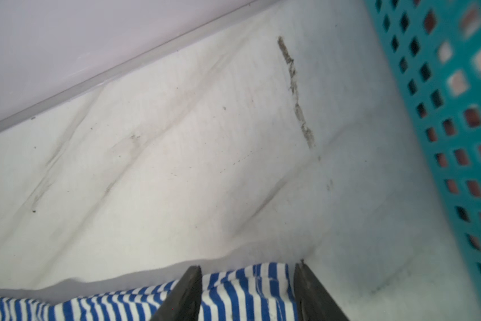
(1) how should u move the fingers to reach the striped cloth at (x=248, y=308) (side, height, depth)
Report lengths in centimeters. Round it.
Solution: 0 centimetres to the right / 3 centimetres down / 0 centimetres forward
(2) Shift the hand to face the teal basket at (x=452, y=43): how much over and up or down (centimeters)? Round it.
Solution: 7 centimetres to the right / 9 centimetres up
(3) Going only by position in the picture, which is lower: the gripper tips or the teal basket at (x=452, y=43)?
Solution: the gripper tips
